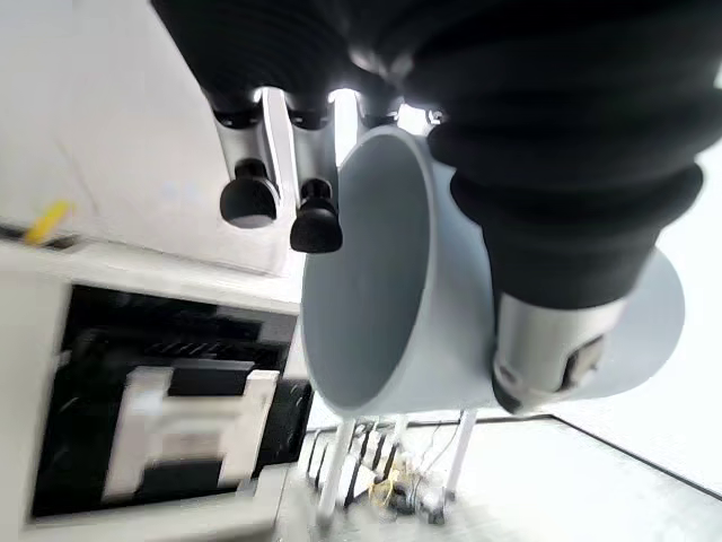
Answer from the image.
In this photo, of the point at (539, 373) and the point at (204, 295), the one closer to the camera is the point at (539, 373).
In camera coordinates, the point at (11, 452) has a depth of seventy-three centimetres.
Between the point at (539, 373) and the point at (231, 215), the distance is ten centimetres.
